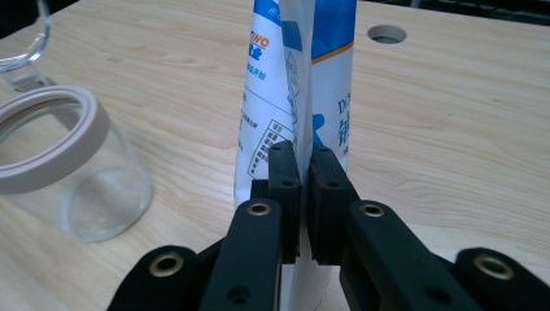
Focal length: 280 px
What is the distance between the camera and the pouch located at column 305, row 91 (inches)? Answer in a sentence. Along the camera's viewing axis, the pouch located at column 305, row 91 is 3.4 in out.
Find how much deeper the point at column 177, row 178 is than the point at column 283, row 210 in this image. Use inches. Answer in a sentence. Relative to the camera, the point at column 177, row 178 is deeper than the point at column 283, row 210 by 6.8 in.
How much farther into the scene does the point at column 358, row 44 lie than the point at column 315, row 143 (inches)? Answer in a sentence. With the point at column 315, row 143 set to zero depth, the point at column 358, row 44 sits at 9.6 in.
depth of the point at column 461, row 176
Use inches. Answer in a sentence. The range from the camera to the point at column 461, row 176 is 9.0 in.
